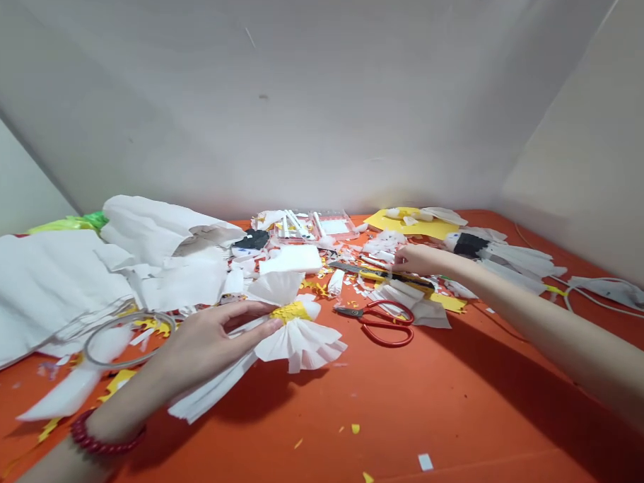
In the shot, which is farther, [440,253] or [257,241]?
[257,241]

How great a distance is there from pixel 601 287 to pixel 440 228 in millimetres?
279

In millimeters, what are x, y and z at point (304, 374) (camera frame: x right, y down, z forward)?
(-20, 201, 262)

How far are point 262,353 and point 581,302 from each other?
0.48m

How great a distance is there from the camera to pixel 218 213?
57.5cm

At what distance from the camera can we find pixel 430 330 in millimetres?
306

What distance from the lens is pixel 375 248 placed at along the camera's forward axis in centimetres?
46.4

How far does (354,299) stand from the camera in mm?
359

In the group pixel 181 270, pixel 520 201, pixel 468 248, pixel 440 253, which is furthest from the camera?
pixel 520 201

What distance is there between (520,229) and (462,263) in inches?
15.84

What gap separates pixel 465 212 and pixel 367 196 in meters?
0.28

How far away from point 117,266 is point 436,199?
2.363 feet

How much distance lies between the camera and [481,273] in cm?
26.3

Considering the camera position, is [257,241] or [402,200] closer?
[257,241]

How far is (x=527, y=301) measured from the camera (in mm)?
226

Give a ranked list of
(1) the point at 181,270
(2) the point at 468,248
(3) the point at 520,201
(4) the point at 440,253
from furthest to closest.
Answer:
(3) the point at 520,201, (2) the point at 468,248, (1) the point at 181,270, (4) the point at 440,253

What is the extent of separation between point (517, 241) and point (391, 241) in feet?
0.97

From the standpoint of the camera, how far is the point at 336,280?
378 millimetres

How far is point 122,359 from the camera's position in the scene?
0.939 feet

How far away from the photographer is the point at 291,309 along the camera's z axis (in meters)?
0.24

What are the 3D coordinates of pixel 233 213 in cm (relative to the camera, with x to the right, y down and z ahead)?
(-22.8, -9.7, 58.3)

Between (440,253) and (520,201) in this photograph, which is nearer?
(440,253)

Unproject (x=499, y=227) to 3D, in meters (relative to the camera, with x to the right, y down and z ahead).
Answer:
(0.449, -0.048, 0.543)
